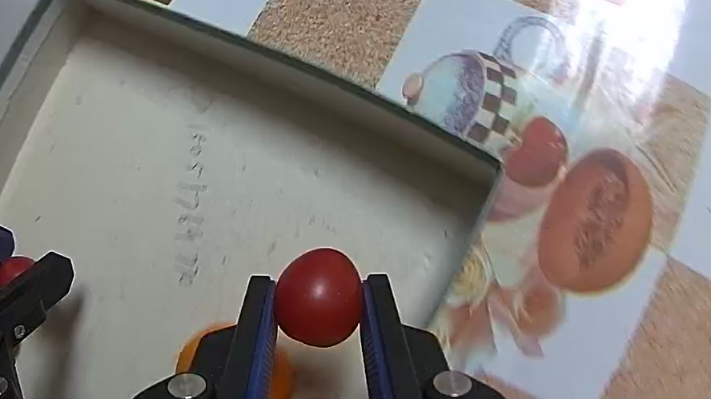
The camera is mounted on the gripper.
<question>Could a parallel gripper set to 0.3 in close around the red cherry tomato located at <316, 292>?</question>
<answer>no</answer>
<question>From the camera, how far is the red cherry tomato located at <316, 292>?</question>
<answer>4.2 in or so.</answer>
